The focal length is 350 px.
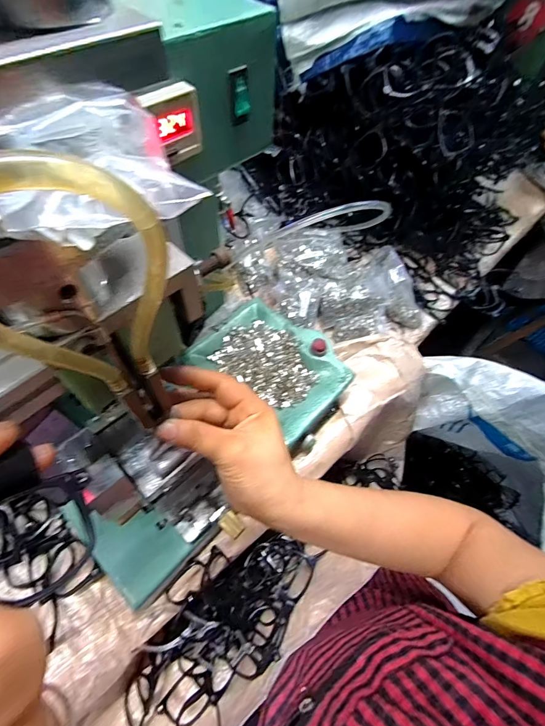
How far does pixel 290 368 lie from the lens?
46.8 centimetres

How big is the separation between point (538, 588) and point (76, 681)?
41.2 cm

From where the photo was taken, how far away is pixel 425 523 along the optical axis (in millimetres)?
311

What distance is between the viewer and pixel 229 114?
0.785 feet

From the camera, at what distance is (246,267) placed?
0.624m

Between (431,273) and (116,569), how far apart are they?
0.751 meters

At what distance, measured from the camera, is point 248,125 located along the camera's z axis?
10.12 inches

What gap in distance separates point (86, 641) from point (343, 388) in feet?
1.277

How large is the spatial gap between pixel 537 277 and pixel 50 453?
8.118ft

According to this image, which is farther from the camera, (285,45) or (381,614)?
(285,45)

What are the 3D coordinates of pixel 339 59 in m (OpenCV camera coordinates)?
(0.105, -0.476, 0.551)

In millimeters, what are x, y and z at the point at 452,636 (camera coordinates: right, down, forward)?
(135, 206, 257)

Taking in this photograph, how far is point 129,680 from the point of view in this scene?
0.432m

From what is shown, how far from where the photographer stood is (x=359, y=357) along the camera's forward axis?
1.847ft

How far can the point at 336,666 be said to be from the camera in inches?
10.82

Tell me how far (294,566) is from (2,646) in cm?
42.6

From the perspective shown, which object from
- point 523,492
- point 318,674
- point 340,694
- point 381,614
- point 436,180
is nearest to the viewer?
point 340,694

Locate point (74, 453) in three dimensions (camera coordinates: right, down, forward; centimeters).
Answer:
(-15.1, 6.9, 26.3)

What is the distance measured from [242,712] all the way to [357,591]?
17.9 centimetres

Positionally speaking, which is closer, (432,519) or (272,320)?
(432,519)

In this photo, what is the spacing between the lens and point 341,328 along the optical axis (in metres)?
0.582

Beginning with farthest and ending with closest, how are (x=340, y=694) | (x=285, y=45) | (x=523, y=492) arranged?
(x=523, y=492) > (x=285, y=45) > (x=340, y=694)

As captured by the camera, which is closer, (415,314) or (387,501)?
(387,501)
